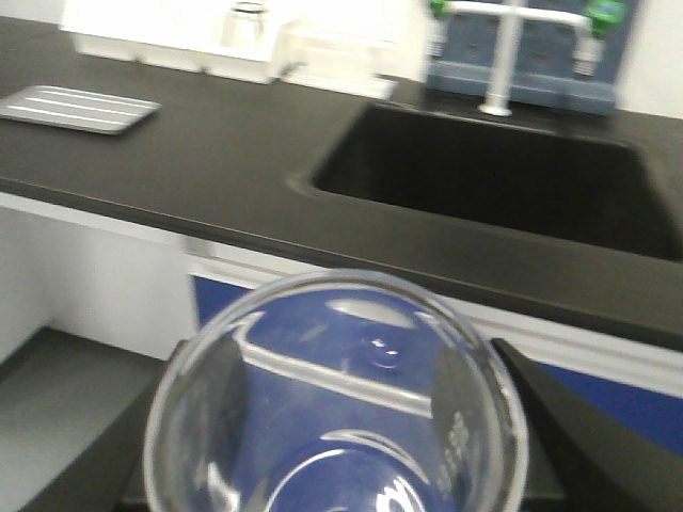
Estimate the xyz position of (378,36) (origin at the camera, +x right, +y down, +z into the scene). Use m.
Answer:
(0.082, -0.477, 1.227)

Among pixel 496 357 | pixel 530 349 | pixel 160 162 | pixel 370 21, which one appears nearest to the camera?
pixel 496 357

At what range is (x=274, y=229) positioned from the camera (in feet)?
2.181

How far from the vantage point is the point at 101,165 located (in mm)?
762

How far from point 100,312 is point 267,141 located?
0.791 meters

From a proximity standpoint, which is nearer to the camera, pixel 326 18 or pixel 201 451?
pixel 201 451

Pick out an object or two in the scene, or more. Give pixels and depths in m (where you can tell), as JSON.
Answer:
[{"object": "beaker", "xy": [337, 401]}, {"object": "silver tray", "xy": [77, 108], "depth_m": 0.917}]

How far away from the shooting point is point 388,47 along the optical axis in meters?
1.114

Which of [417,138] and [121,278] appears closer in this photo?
[417,138]

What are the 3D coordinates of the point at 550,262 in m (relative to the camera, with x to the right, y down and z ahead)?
(0.250, 0.025, 0.640)

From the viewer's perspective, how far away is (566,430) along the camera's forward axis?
0.086 m

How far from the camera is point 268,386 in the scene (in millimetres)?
122

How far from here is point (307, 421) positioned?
124 millimetres

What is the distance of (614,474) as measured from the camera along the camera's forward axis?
0.238 feet

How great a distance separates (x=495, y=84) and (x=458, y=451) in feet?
3.391

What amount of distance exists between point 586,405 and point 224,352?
2.81 inches

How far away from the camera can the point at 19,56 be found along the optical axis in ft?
3.852
